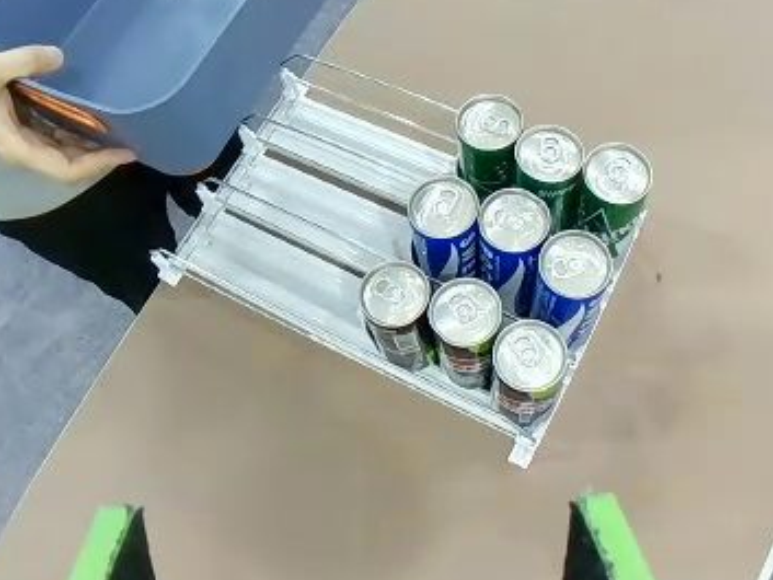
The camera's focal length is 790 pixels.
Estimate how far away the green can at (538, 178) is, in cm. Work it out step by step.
Physical size ≈ 4.8 cm
Opposite edges: (515, 178), (579, 178)
Apparent size = 579 − 515 = 64 px
Depth = focal length × physical size ÷ apparent size = 790 × 4.8 ÷ 64 = 59.2 cm
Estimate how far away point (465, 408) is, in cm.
63.1
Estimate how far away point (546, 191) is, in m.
0.578
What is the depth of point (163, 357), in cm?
70.2
